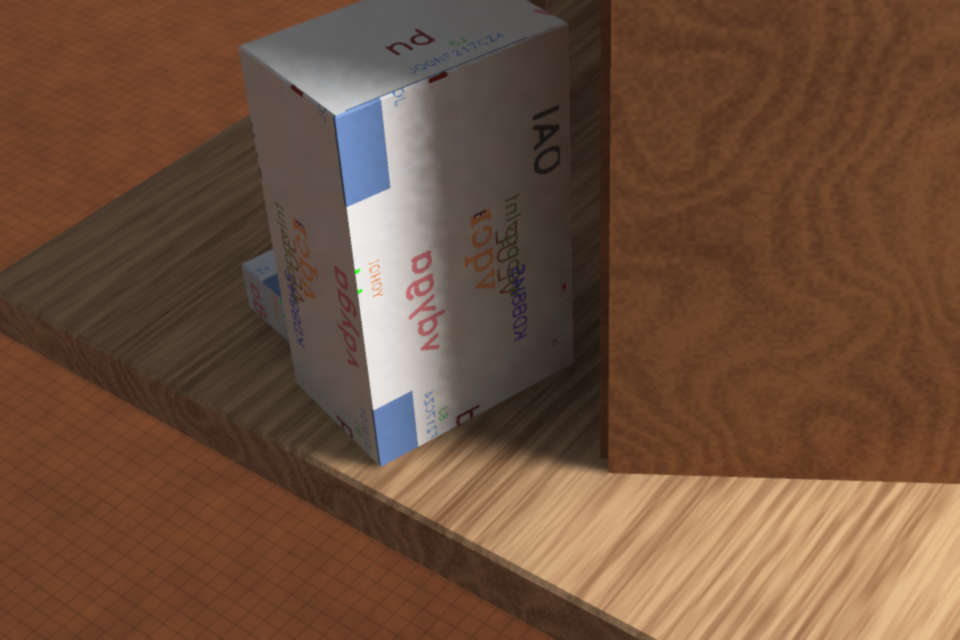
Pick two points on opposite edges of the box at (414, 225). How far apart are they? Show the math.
True span ≈ 11.7 cm
Edges: (273, 250), (570, 199)
Span in pixels = √((570 − 273)² + (250 − 199)²) = 301 px
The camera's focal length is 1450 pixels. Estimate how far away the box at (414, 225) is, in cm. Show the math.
Distance from the camera = focal length × true span / span in pixels = 1450 × 11.7 / 301 = 56.4 cm
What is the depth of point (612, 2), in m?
0.440
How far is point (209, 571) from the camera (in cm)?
175.7
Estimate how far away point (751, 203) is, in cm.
48.1
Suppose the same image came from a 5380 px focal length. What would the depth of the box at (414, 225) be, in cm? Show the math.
Distance from the camera = focal length × true span / span in pixels = 5380 × 11.7 / 301 = 209.1 cm
